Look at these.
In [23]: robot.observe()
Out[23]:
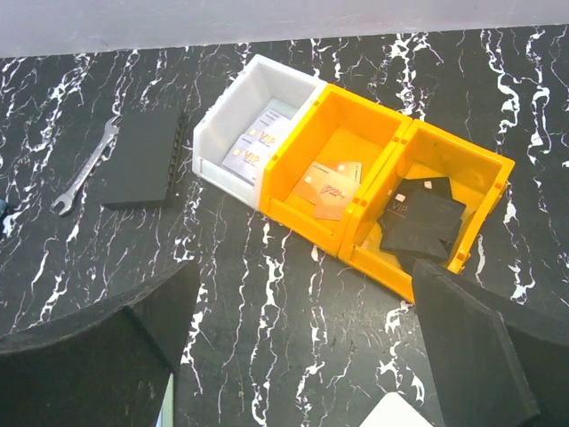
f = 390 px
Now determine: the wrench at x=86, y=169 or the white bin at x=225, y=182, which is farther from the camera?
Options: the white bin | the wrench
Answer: the wrench
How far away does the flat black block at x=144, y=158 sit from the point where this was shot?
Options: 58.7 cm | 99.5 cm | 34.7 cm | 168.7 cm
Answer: 58.7 cm
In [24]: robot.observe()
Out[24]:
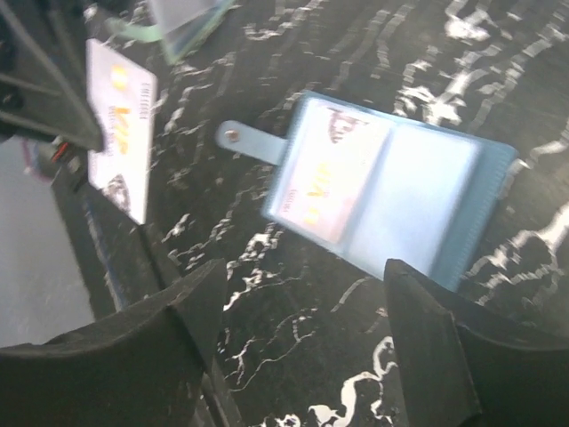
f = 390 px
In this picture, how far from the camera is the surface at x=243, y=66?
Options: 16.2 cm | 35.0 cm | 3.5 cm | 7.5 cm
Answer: 35.0 cm
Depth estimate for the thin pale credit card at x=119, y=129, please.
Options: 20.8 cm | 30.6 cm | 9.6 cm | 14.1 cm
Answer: 20.8 cm
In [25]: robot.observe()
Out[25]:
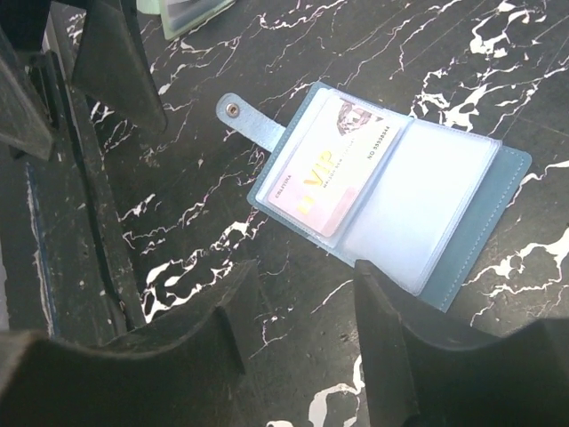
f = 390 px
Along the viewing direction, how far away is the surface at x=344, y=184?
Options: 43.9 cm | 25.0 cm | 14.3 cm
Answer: 25.0 cm
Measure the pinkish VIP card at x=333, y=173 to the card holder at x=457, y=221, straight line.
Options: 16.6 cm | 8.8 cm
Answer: 8.8 cm
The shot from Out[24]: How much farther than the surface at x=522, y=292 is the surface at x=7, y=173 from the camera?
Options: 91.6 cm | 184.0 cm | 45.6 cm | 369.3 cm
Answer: 45.6 cm
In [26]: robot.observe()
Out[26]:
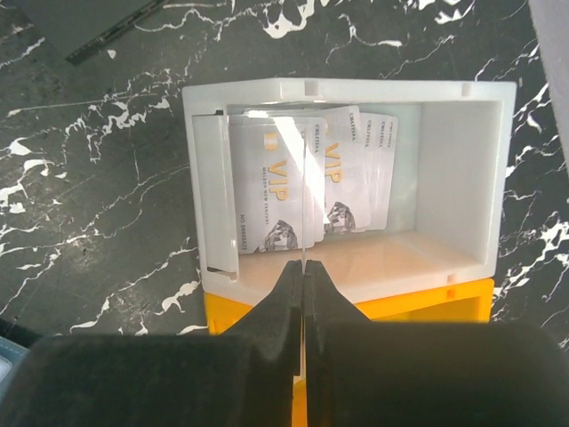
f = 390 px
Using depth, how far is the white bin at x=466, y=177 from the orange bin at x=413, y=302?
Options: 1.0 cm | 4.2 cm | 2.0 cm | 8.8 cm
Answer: 8.8 cm
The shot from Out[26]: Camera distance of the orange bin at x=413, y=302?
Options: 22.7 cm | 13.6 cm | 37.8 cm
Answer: 22.7 cm
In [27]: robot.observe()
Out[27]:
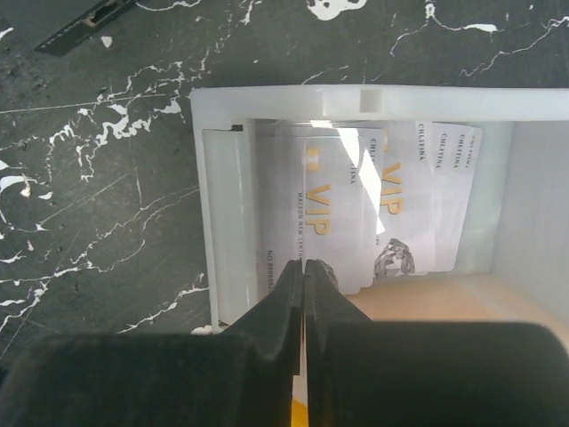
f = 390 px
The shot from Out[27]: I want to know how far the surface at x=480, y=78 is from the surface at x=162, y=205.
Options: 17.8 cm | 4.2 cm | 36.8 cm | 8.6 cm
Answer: 17.8 cm
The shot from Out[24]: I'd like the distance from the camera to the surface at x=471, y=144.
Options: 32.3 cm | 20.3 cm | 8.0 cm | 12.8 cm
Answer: 20.3 cm
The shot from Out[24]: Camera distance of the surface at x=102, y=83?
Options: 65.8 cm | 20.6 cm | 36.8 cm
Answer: 20.6 cm
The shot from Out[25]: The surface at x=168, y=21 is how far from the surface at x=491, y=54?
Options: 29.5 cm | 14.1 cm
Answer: 29.5 cm
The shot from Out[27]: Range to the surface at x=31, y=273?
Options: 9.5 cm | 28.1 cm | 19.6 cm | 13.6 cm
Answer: 19.6 cm
